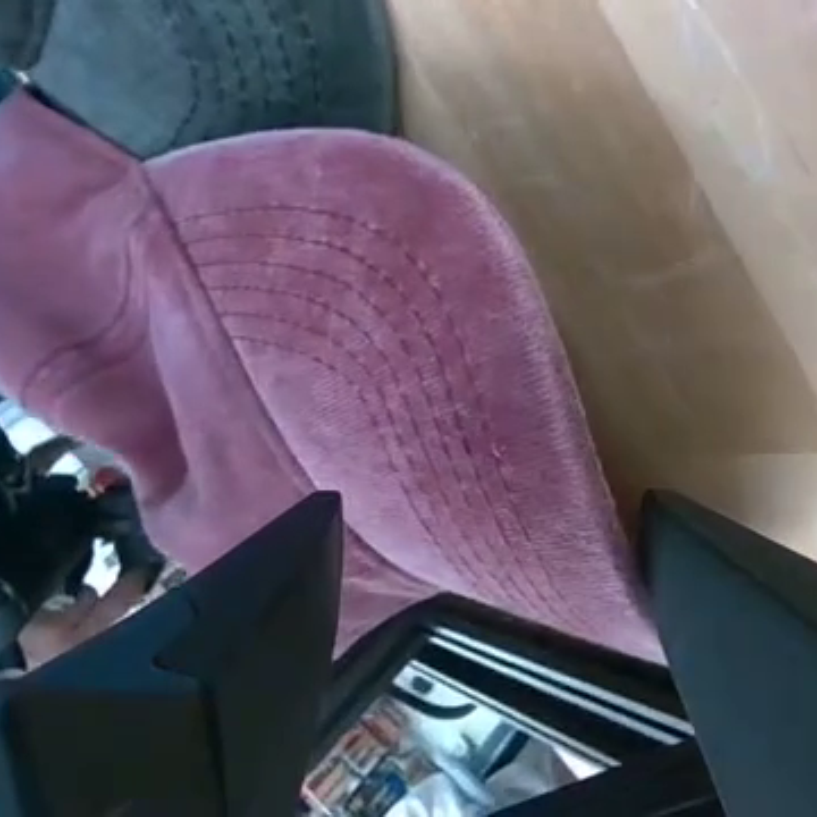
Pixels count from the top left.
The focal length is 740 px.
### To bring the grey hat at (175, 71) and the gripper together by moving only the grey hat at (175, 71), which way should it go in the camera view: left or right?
right

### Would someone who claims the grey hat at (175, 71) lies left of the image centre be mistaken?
no

